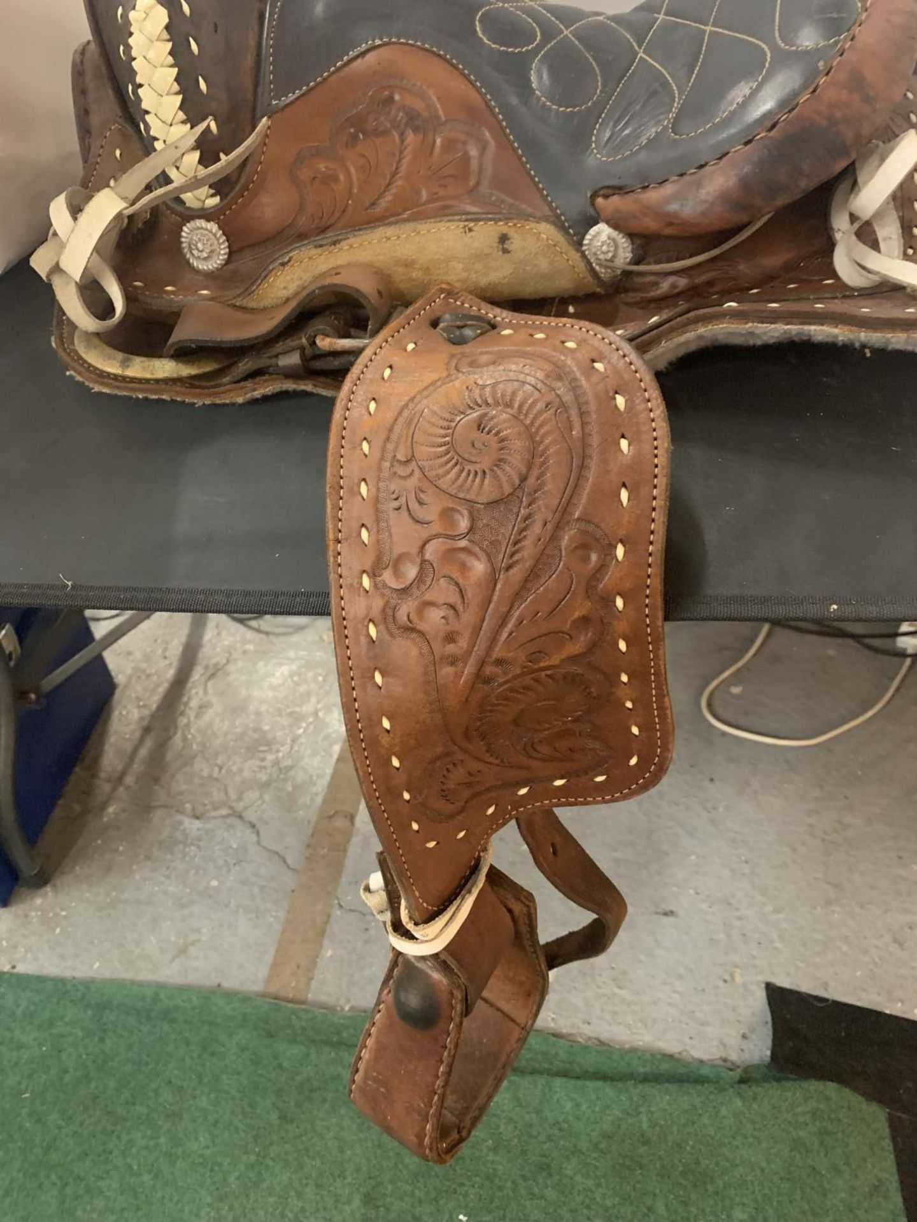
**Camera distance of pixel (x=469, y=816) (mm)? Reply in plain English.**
I'd estimate 679mm.

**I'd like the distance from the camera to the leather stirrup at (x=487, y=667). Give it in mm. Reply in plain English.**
I'd estimate 631mm.

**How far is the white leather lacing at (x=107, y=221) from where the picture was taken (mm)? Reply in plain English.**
It's about 807mm away.

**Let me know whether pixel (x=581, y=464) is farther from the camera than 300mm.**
yes

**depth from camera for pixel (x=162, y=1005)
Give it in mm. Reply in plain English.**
1125mm from the camera.

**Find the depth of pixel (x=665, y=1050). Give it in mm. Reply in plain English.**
The depth is 1072mm.

